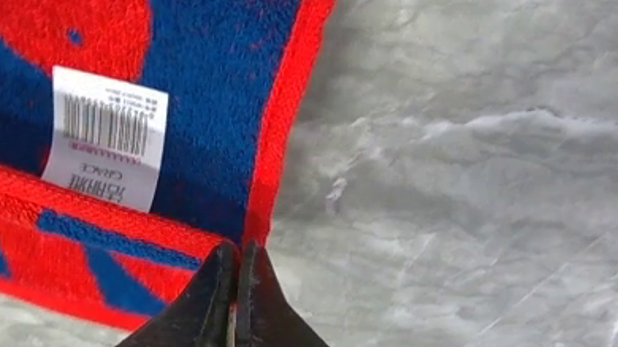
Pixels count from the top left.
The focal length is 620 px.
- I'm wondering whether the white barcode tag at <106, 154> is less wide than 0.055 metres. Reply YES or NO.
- YES
